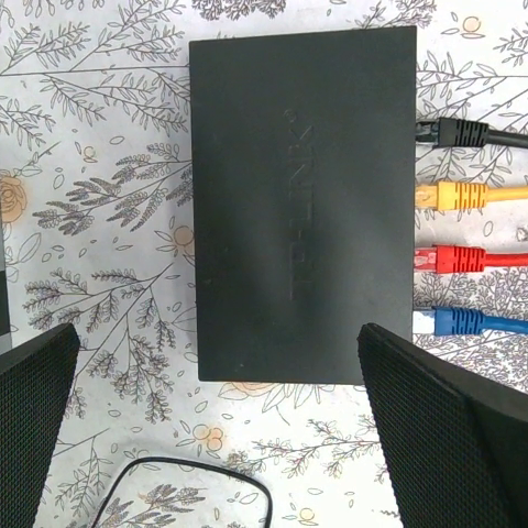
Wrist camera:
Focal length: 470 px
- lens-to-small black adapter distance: 21 cm.
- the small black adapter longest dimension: 16 cm.
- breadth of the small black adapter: 10 cm.
